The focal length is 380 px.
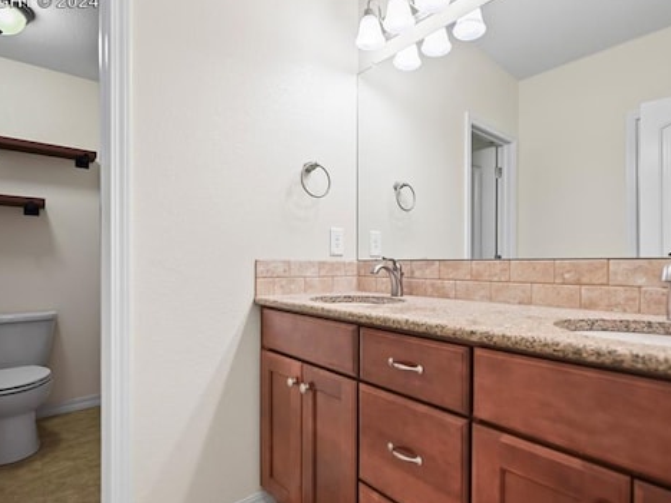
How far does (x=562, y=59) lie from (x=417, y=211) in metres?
0.79

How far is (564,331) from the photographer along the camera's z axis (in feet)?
2.34

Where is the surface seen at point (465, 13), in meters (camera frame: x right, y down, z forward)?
(0.52, -0.94, 1.50)

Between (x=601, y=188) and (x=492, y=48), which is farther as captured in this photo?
(x=492, y=48)

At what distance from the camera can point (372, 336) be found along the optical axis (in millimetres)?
1032

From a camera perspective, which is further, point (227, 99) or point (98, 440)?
point (98, 440)

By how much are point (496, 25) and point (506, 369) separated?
4.36 ft

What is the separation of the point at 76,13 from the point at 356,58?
1.50m

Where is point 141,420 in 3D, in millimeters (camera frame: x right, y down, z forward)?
(-638, 569, 1350)

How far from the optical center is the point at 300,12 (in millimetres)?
1779

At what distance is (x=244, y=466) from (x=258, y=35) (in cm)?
175

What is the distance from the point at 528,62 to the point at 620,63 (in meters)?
0.31

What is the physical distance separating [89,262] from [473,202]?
8.91 ft

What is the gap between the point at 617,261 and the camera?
3.42 ft

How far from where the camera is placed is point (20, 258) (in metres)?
2.73

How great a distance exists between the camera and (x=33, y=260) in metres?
2.77

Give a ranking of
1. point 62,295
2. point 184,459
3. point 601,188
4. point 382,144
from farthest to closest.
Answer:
point 62,295, point 382,144, point 184,459, point 601,188

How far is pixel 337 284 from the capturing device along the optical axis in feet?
6.06

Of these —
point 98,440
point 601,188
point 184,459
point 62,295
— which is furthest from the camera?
point 62,295

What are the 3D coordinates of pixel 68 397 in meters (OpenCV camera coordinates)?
(-1.80, 1.01, 2.82)

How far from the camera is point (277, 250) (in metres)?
1.67

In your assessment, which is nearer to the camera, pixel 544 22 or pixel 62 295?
pixel 544 22

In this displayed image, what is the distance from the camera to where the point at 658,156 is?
3.29 ft
